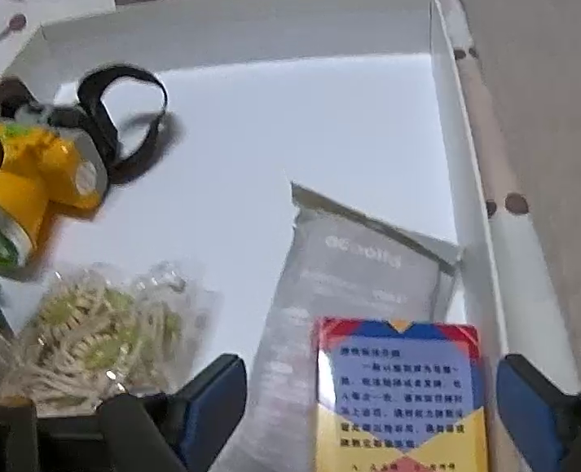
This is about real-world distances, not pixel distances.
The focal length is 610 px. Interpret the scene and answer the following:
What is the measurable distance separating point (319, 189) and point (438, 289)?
9.0cm

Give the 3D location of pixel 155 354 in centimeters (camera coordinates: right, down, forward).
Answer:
(-5.3, 4.6, 22.9)

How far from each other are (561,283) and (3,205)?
27.6 cm

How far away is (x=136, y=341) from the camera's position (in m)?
0.230

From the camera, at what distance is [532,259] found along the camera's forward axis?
0.251 meters

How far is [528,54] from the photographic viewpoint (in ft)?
1.251

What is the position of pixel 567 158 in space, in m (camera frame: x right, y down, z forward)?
(0.156, -0.044, 0.317)

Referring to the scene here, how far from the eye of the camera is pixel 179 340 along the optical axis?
0.243m

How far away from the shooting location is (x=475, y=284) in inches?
9.30

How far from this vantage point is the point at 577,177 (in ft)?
1.009

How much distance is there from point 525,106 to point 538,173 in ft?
0.191

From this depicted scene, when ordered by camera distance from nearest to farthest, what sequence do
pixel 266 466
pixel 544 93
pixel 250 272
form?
pixel 266 466
pixel 250 272
pixel 544 93

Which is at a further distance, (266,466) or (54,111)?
(54,111)

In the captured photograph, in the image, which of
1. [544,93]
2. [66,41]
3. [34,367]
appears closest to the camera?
[34,367]

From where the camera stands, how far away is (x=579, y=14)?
408mm

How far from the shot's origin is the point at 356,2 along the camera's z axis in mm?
354

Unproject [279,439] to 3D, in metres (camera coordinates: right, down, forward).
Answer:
(-0.005, 0.073, 0.211)

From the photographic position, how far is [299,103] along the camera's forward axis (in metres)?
0.354

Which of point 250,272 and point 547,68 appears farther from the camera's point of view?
point 547,68

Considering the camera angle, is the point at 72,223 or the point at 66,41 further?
the point at 66,41

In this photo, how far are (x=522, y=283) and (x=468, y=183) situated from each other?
5.0 centimetres

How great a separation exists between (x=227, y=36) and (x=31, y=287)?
19.8cm

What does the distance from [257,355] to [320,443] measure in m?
0.052
